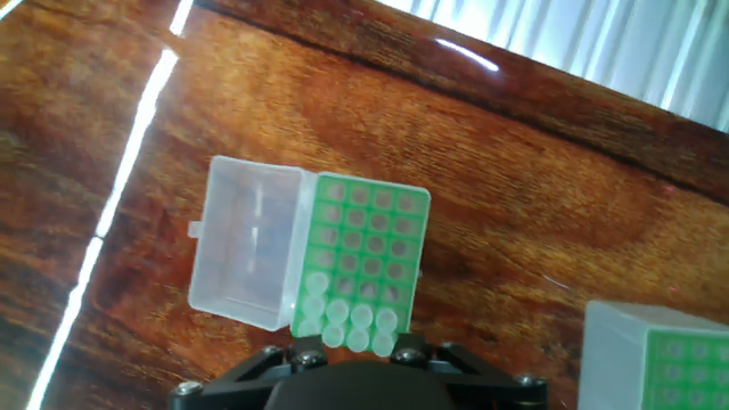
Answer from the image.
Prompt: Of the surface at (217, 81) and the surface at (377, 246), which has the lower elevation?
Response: the surface at (217, 81)

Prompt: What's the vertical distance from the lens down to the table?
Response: about 20.1 in

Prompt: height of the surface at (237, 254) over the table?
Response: about 2.0 in

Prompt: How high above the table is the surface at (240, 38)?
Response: about 0.0 in

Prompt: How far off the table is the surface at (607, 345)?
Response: about 2.4 in

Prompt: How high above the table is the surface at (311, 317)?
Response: about 5.5 in

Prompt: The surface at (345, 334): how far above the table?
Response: about 5.5 in

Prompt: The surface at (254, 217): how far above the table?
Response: about 1.6 in

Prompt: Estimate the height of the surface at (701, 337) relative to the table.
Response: about 5.3 in

